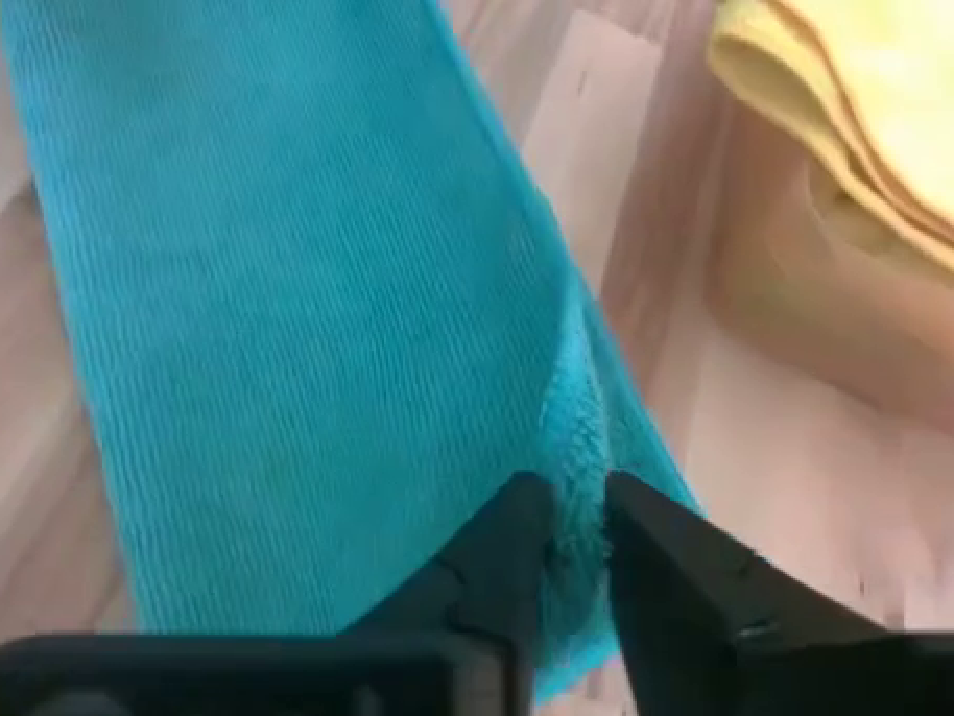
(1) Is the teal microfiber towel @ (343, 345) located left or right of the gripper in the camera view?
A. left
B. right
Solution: A
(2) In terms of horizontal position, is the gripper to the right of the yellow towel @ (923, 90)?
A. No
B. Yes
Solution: A
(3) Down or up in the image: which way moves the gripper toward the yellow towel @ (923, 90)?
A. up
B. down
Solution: A
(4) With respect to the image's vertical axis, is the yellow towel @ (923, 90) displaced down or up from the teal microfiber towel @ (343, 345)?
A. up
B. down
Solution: A
